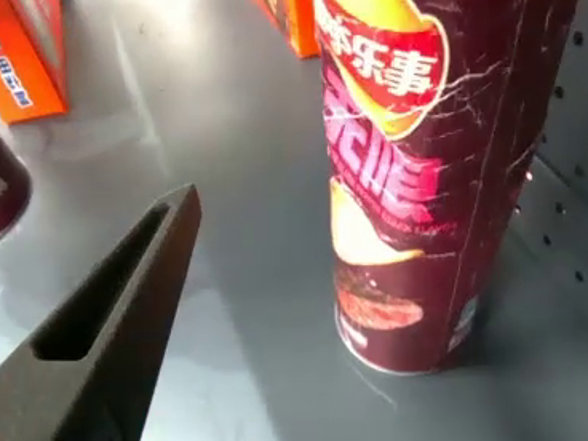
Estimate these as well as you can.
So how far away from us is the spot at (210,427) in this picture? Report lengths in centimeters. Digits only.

23.6

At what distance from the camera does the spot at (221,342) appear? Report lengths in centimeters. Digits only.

26.1

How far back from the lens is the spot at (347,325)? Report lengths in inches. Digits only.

9.1

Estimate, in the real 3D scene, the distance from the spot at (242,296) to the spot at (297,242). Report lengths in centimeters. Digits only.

4.3

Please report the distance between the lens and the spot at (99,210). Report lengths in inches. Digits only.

12.9

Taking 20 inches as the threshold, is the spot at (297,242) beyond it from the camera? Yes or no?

no

